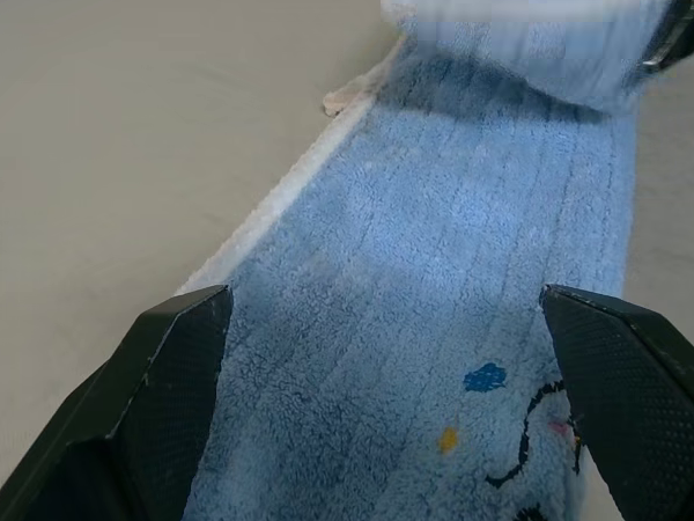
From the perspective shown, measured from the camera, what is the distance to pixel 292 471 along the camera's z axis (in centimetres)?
9.2

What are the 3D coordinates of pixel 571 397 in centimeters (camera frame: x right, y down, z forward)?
(4.4, 2.7, 8.8)

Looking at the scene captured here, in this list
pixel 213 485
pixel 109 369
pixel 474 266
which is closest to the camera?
pixel 109 369

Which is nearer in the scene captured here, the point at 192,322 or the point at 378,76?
the point at 192,322

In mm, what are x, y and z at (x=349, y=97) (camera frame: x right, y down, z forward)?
(1, -66, 186)

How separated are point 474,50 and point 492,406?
0.101m

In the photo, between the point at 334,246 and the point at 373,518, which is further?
the point at 334,246

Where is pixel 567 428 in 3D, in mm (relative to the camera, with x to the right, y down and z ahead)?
(49, 37, 100)

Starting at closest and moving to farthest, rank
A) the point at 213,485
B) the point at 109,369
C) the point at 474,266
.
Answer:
the point at 109,369, the point at 213,485, the point at 474,266

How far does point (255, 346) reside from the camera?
0.108 metres

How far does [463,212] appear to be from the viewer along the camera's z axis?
0.447 feet

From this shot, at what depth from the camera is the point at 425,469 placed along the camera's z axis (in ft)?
0.308

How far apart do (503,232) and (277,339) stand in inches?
2.81

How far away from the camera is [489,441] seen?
9.7 cm

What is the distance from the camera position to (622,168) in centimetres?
15.6

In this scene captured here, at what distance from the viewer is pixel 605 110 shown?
0.156 metres

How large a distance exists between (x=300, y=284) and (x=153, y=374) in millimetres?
57

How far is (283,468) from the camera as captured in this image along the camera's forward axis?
9.3 cm

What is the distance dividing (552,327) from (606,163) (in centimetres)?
8.9

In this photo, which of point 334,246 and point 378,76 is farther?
point 378,76

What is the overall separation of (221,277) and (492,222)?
7.9 cm

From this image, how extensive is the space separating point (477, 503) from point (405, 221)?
0.074m

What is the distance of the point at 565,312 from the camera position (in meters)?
0.092
